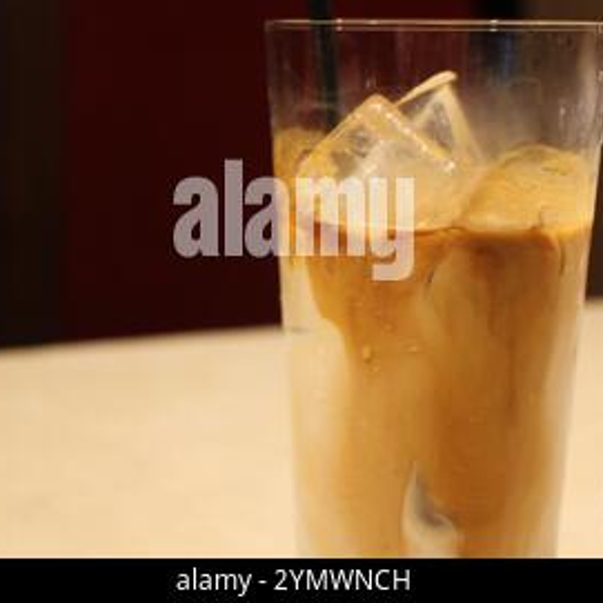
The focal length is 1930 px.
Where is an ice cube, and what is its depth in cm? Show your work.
Position in the image: (406, 147)
Opposite edges: (321, 141), (472, 154)
Size in the image = sqrt((472 - 321)**2 + (154 - 141)**2) = 152 px
Physical size ~ 3.3 cm
Distance = focal length * physical size / size in the image = 1930 * 3.3 / 152 = 41.9 cm
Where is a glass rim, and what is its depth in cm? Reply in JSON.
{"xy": [435, 23], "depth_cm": 40.2}
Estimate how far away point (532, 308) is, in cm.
41.9
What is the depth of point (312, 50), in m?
0.413
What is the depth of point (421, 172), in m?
0.418
